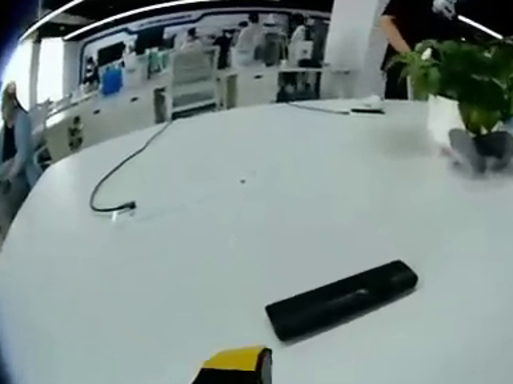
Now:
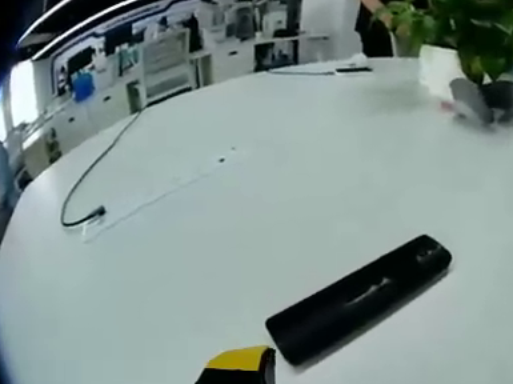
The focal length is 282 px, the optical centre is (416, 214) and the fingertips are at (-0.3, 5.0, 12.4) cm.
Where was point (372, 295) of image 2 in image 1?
[350, 299]
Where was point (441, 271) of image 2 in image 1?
[408, 289]
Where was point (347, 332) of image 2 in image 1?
[327, 323]
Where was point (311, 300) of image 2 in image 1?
[303, 296]
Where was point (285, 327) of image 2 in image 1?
[281, 312]
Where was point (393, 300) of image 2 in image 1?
[366, 305]
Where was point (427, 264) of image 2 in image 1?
[397, 283]
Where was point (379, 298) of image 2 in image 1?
[355, 301]
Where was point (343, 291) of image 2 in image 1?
[328, 292]
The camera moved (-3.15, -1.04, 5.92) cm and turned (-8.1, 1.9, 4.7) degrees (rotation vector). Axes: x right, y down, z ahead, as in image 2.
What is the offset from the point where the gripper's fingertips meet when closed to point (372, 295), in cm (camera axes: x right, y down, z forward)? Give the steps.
In image 1: (350, 299)
Lens distortion: small
With the camera's turn undone = (350, 299) rotated by (8.1, -1.9, -4.7) degrees = (348, 263)
Shift in y = 263 - 295 = -32 px
Pixels from centre = 263 - 214 = 49 px
Depth = (focal length · move down - pixels from centre · move ahead) / shift = (282 · (-1.04) - 49 · 5.92) / (-32) = (-293.28 - 290.08) / (-32) = -583.36 / (-32) = 18.2 cm
Right of the camera ≈ -3.0 cm
Down from the camera ≈ 5.4 cm
From the fingertips = (right, down, depth) - fingertips = (-3.0, 5.4, 18.2) - (-0.3, 5.0, 12.4) = (-2.7, 0.4, 5.8) cm
If I closed now, would that point be between the fingertips? no
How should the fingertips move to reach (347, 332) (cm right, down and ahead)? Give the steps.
In image 1: (327, 323)
Lens distortion: large, but it has little effect on this depth
With the camera's turn undone = (327, 323) rotated by (8.1, -1.9, -4.7) degrees = (328, 287)
Shift in y = 287 - 332 = -45 px
Pixels from centre = 287 - 214 = 73 px
Depth = (focal length · move down - pixels from centre · move ahead) / shift = (282 · (-1.04) - 73 · 5.92) / (-45) = (-293.28 - 432.16) / (-45) = -725.44 / (-45) = 16.1 cm
Right of the camera ≈ -4.3 cm
Down from the camera ≈ 7.3 cm
From the fingertips = (right, down, depth) - fingertips = (-4.3, 7.3, 16.1) - (-0.3, 5.0, 12.4) = (-4.0, 2.3, 3.7) cm
If I closed now, would that point be between the fingertips? no
